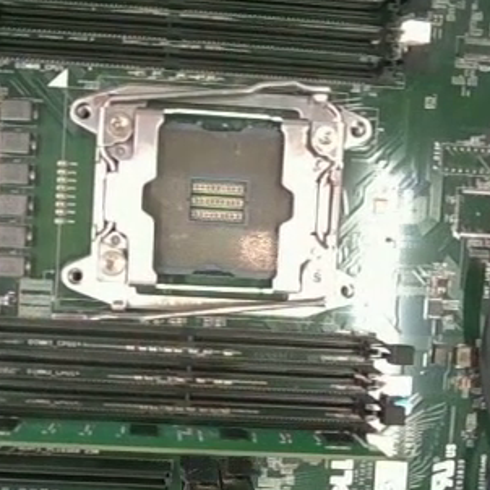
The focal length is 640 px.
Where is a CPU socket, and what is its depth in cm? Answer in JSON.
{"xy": [219, 203], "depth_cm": 21.9}
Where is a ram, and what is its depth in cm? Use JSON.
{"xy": [169, 430], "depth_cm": 21.1}
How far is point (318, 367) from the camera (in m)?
0.223
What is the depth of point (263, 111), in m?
0.218
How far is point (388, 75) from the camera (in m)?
0.217
